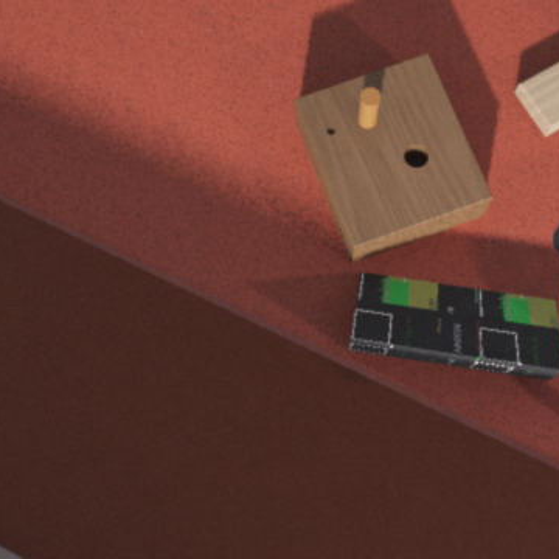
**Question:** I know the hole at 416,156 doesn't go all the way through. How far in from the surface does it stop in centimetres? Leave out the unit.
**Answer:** 2.1

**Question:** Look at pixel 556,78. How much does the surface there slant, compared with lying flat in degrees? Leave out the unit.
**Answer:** 0

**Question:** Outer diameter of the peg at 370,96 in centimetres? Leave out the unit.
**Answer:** 1.1

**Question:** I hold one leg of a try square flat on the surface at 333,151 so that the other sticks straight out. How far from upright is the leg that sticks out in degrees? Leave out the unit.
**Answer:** 0

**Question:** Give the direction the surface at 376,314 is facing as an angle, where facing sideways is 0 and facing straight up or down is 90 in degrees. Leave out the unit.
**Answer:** 51

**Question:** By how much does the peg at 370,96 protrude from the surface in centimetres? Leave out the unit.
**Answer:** 2.9

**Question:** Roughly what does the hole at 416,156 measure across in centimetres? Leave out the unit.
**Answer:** 1.4

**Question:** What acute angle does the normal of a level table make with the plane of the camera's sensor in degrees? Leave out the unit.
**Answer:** 76

